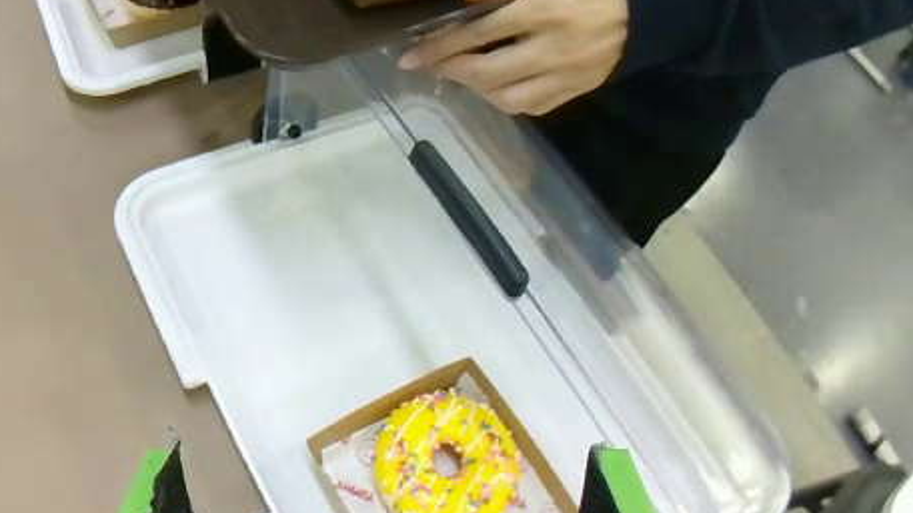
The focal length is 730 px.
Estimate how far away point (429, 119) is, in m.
0.41
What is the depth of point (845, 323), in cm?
177.6
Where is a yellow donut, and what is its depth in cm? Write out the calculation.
Location: (435, 503)
Endpoints: (375, 472), (516, 455)
Span in pixels = √((516 − 375)² + (472 − 455)²) = 142 px
True span ≈ 9.1 cm
Distance = focal length × true span / span in pixels = 730 × 9.1 / 142 = 46.8 cm
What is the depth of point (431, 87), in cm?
43.1
